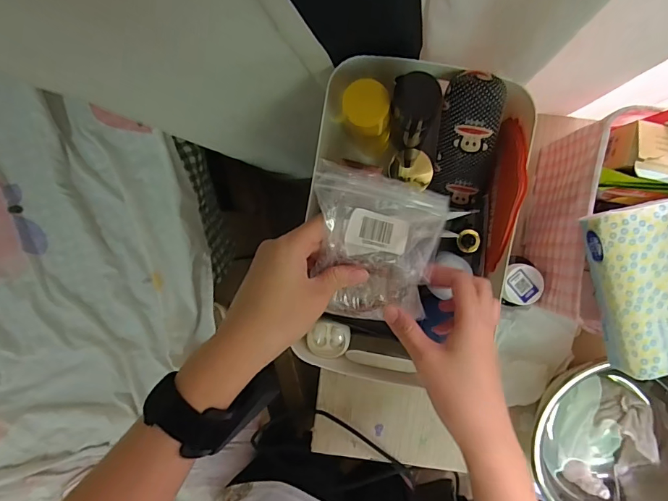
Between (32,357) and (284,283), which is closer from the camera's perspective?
(284,283)

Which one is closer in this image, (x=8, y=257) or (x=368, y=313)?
(x=368, y=313)

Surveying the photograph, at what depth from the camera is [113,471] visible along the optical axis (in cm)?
27.5

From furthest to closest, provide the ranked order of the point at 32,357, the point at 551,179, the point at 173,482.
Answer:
the point at 32,357 → the point at 551,179 → the point at 173,482

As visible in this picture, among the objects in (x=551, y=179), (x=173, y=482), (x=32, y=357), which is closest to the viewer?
(x=173, y=482)

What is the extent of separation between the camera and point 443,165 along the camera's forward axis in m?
0.44

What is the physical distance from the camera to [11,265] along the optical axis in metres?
0.72

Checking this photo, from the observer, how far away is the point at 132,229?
0.69 meters

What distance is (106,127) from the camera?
0.69 meters

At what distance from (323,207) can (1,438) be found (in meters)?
0.75

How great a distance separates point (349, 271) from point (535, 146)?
1.032 ft

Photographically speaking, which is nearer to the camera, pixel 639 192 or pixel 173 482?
pixel 173 482

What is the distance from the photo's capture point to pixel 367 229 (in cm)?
33.7

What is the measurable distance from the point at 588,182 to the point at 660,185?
0.184ft

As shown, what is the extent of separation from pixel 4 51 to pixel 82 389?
1.616ft

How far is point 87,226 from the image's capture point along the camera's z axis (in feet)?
2.30

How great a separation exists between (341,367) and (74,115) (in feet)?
1.94

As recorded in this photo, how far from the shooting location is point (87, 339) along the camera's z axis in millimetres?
706

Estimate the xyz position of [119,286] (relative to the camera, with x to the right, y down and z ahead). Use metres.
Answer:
(-0.337, 0.057, 0.699)

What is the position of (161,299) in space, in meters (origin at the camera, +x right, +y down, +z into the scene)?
(-0.260, 0.075, 0.667)

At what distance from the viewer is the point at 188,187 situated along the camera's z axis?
0.68 m

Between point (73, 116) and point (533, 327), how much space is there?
2.424ft

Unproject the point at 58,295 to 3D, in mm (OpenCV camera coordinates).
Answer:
(-436, 72, 715)
